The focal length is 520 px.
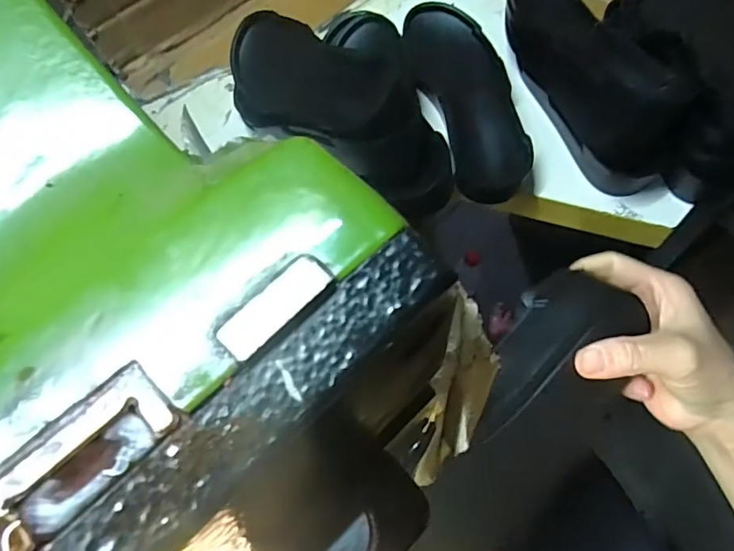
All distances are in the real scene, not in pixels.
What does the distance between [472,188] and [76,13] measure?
0.425 metres

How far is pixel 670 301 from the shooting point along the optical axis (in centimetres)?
30.7

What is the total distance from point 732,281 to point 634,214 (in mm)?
480

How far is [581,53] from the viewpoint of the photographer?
44.9cm

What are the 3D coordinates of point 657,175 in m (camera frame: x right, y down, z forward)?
(0.266, -0.092, 0.466)

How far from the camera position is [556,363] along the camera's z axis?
283mm

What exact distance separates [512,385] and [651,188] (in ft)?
1.017

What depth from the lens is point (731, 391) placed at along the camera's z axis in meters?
0.287

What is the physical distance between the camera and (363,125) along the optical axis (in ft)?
1.318

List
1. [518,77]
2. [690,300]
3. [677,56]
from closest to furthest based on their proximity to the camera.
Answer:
[690,300] → [677,56] → [518,77]

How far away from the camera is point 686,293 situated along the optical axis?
1.007 ft

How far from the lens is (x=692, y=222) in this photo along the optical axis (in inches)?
25.08

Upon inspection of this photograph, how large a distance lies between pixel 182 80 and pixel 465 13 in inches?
12.80

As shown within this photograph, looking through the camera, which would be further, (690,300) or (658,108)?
(658,108)

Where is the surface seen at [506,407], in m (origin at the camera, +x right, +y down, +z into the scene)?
(0.077, 0.073, 0.282)

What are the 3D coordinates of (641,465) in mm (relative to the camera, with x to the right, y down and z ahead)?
(286, 197, 525)

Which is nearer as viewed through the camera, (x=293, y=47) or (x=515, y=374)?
(x=515, y=374)

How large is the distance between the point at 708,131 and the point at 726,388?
0.748 feet

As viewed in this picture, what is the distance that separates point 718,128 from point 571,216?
13.6 centimetres

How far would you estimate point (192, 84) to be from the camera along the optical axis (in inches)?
22.55

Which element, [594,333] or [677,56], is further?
[677,56]

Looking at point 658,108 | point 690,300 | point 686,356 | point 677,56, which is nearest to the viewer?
point 686,356

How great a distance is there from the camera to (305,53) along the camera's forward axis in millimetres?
473
